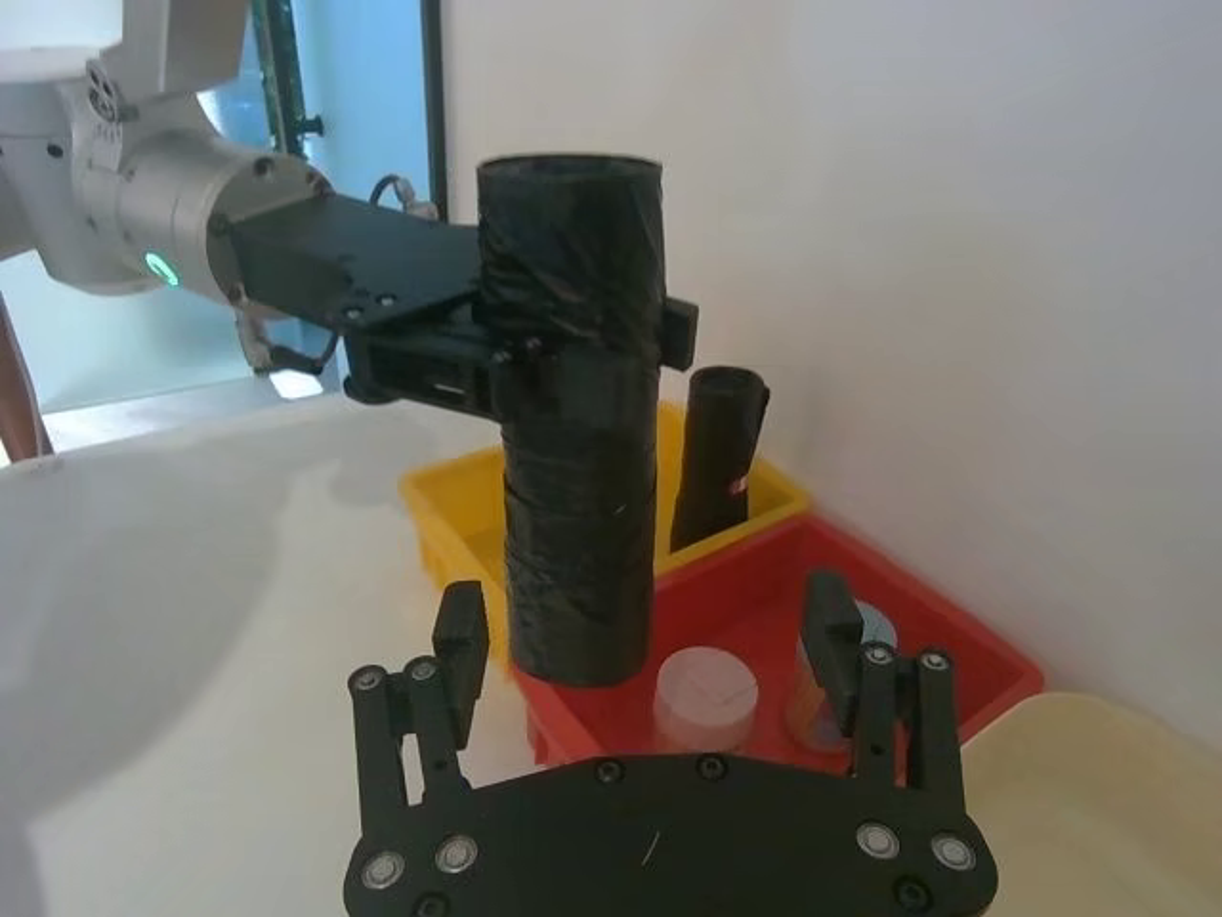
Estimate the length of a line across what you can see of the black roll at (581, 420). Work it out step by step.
True span ≈ 4.2 cm
Endpoints: (505, 420), (653, 420)
Apparent span = 653 − 505 = 148 px
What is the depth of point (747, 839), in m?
0.102
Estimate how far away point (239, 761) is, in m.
0.417
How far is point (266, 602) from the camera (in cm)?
51.0
